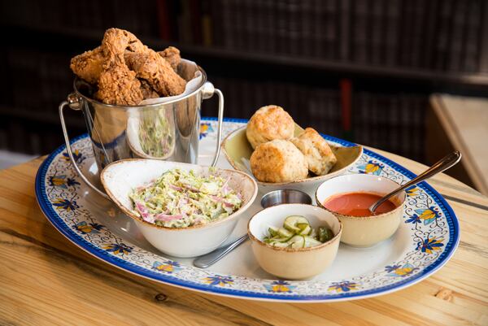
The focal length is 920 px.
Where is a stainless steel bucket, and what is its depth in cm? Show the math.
Location: (142, 128)
Opposite edges: (63, 131), (220, 124)
Size in pixels = √((220 - 63)² + (131 - 124)²) = 157 px
Physical size ≈ 18.3 cm
Distance = focal length · physical size / size in pixels = 920 · 18.3 / 157 = 107.2 cm
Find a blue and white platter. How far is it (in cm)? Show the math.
Location: (241, 265)
Opposite edges: (42, 210), (449, 255)
Size in pixels = √((449 - 42)² + (255 - 210)²) = 409 px
Physical size ≈ 44.0 cm
Distance = focal length · physical size / size in pixels = 920 · 44.0 / 409 = 99.0 cm
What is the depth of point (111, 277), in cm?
97.5
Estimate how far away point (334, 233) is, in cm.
94.4
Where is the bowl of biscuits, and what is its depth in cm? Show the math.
Location: (285, 152)
Opposite edges: (224, 141), (350, 165)
Size in pixels = √((350 - 224)² + (165 - 141)²) = 128 px
Physical size ≈ 15.4 cm
Distance = focal length · physical size / size in pixels = 920 · 15.4 / 128 = 110.7 cm
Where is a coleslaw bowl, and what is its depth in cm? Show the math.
Location: (176, 236)
Opposite edges: (101, 178), (236, 223)
Size in pixels = √((236 - 101)² + (223 - 178)²) = 142 px
Physical size ≈ 15.2 cm
Distance = focal length · physical size / size in pixels = 920 · 15.2 / 142 = 98.5 cm
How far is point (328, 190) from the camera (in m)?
1.021
